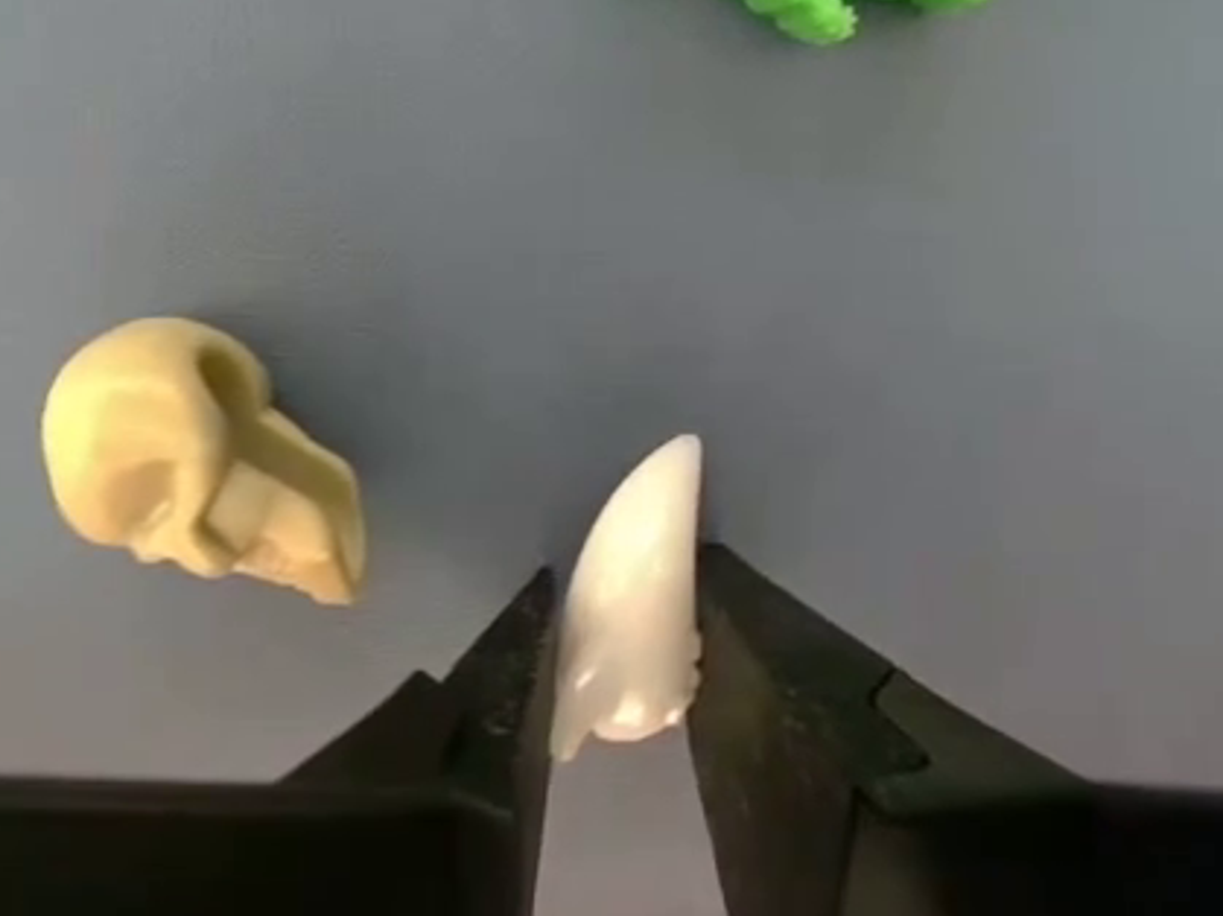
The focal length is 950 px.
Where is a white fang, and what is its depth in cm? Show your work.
Pixel: (629, 599)
Opposite edges: (621, 743), (652, 452)
Apparent span = √((652 - 621)² + (743 - 452)²) = 293 px
Actual span ≈ 3.2 cm
Depth = focal length × actual span / apparent span = 950 × 3.2 / 293 = 10.4 cm
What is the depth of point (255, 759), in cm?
11.5
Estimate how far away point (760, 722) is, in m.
0.071
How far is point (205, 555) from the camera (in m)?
0.086
